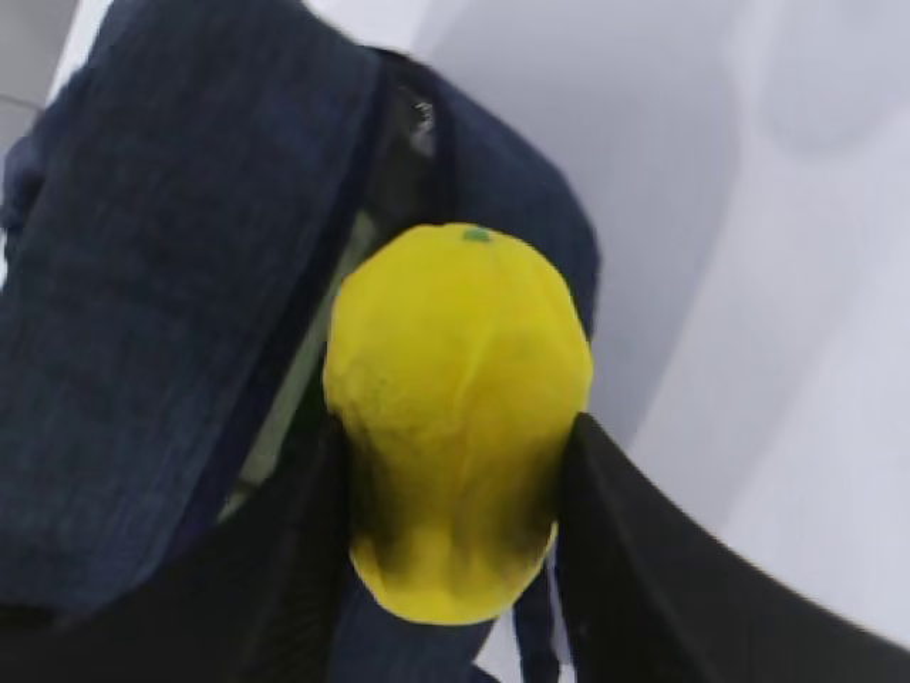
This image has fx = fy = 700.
Prompt: 67 mm of clearance, enough for the yellow lemon at (459, 369)?
Response: yes

Prompt: Guess the length of the yellow lemon at (459, 369). Measure in mm.
Response: approximately 68 mm

Prompt: depth of the yellow lemon at (459, 369)
Measure in mm.
Response: approximately 103 mm

